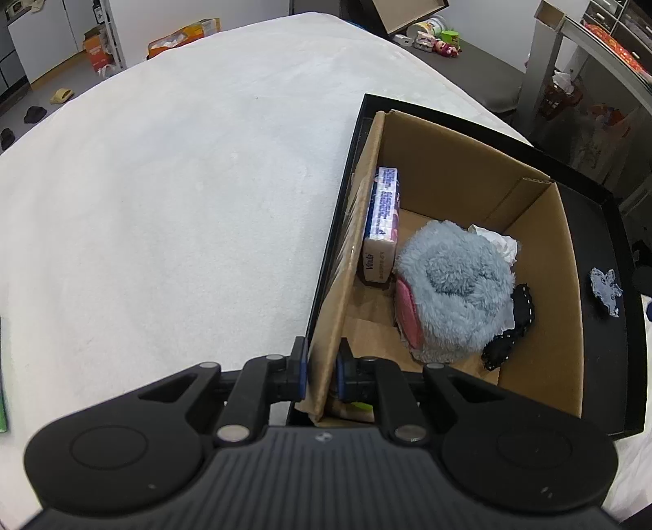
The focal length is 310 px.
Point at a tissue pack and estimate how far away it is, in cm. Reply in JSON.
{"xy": [381, 228], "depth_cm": 18.1}
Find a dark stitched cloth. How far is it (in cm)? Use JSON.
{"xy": [510, 334], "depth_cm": 18.3}
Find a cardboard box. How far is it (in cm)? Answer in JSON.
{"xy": [562, 261], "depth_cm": 15.8}
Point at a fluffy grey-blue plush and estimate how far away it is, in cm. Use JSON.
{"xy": [452, 290], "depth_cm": 17.2}
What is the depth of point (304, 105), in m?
0.332
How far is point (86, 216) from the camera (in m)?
0.245
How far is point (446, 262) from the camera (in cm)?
17.0
